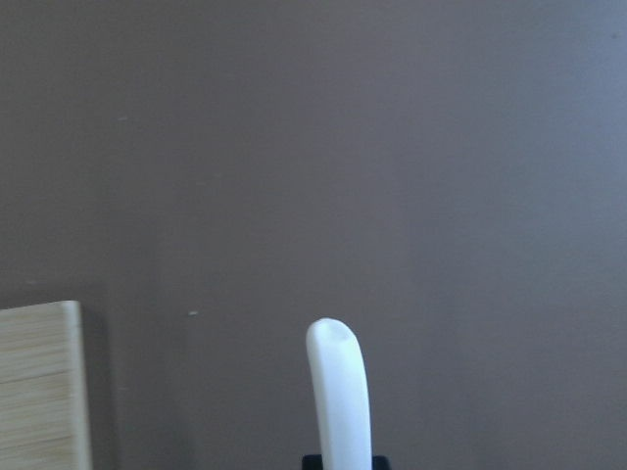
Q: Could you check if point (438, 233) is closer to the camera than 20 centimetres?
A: nope
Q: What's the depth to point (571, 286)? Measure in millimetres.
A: 285 millimetres
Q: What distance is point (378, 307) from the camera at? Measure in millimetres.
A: 262 millimetres
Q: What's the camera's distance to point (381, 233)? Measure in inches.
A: 10.5 inches
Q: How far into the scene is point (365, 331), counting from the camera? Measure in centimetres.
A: 26.0 centimetres
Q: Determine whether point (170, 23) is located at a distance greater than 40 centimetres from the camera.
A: nope
